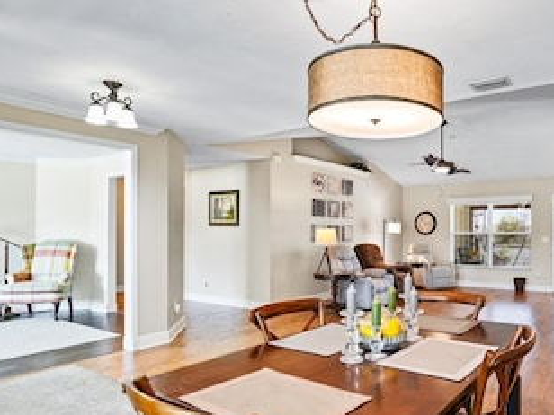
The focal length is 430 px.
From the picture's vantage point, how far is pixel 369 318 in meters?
1.91

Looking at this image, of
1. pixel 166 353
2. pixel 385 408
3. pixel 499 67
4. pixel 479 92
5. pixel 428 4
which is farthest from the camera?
pixel 166 353

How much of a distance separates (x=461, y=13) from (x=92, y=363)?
4.24m

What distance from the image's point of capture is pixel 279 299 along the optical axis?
710 centimetres

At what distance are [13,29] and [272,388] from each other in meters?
2.70

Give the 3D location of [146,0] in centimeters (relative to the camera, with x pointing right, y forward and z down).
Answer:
(-61, 250, -104)

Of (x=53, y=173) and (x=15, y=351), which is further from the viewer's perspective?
(x=53, y=173)

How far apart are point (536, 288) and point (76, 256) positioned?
848 cm

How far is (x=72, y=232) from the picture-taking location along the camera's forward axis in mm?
7666

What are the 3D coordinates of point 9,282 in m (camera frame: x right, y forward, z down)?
(-3.44, 6.71, 1.08)

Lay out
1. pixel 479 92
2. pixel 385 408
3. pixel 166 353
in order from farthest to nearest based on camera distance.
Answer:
pixel 166 353, pixel 479 92, pixel 385 408

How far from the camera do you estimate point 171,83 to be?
376 centimetres

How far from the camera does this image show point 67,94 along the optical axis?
4204mm

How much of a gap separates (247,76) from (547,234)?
7.42 meters

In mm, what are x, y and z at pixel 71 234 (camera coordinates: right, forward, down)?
(-3072, 7679, 484)

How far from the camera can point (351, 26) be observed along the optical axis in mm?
2531

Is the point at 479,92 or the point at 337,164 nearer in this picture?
the point at 479,92

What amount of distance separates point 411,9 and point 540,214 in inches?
296

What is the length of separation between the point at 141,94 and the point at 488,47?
9.32 feet

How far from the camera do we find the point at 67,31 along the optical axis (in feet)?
9.70

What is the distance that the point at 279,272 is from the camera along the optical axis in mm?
7202

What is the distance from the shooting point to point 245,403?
1.30 metres
